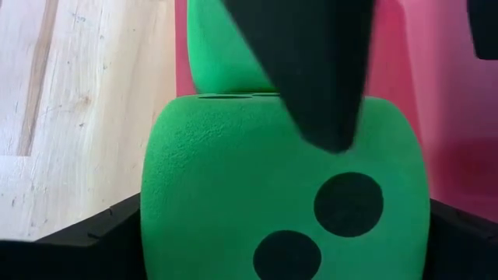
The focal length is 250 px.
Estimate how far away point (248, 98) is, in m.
0.07
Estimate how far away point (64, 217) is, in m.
0.18
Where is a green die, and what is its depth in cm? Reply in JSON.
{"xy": [267, 209], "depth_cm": 6.3}
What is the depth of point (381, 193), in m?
0.06
